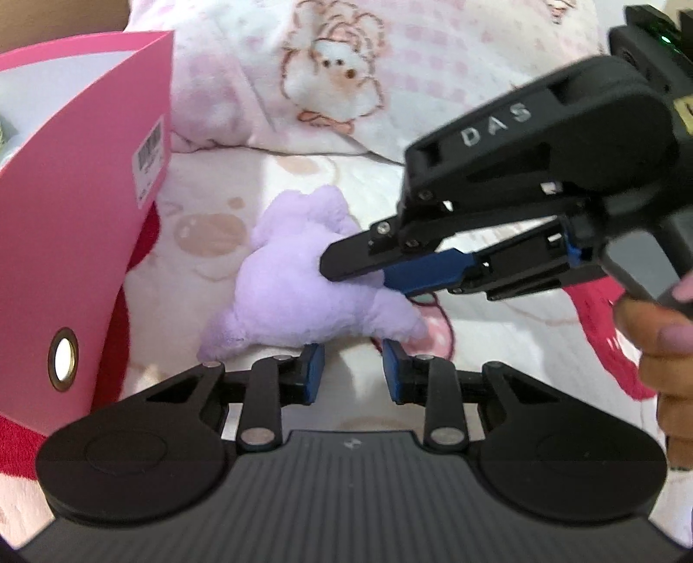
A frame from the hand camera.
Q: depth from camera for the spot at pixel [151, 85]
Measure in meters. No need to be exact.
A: The camera is 0.13 m from the spot at pixel [151, 85].
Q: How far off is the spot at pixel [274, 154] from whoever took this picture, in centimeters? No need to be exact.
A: It's 25 cm away.
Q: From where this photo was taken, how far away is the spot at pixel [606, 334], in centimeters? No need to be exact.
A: I'd say 24 cm.
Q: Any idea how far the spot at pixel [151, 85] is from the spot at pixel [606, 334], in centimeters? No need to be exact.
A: My estimate is 40 cm.
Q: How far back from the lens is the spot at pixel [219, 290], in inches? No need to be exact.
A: Somewhere near 7 in.
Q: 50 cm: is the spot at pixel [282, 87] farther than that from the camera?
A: no
